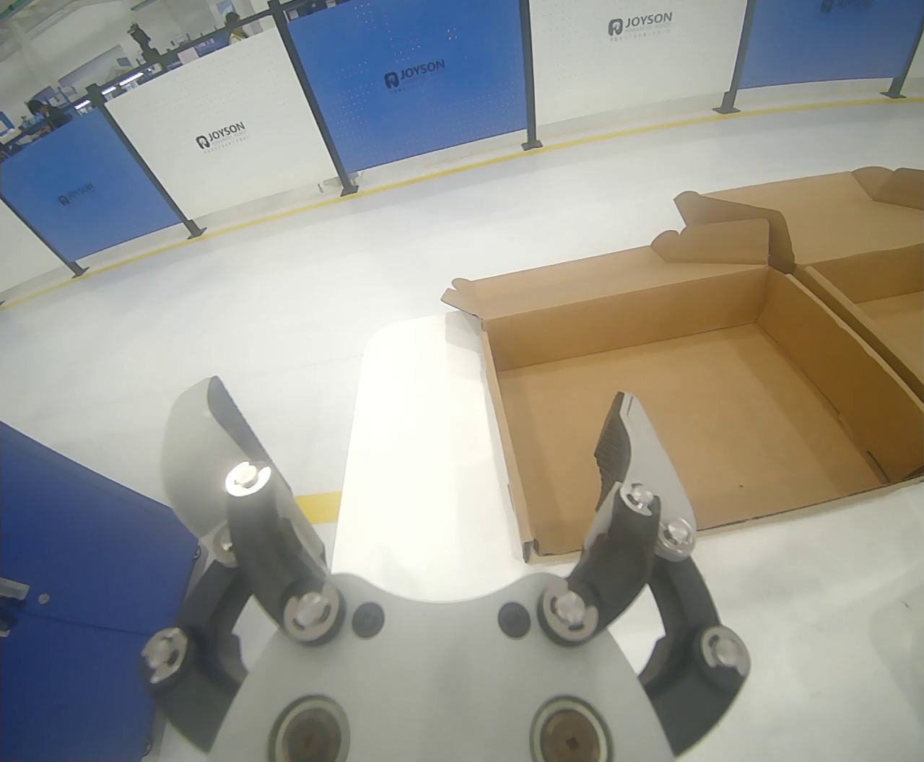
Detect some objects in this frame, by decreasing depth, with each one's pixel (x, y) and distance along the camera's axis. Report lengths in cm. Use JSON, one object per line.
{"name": "white barrier panel", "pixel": [235, 124], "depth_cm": 236.0}
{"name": "blue barrier panel", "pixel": [390, 81], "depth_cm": 220.7}
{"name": "white barrier panel", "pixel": [590, 56], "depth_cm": 212.9}
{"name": "open cardboard box", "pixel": [761, 400], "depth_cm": 31.9}

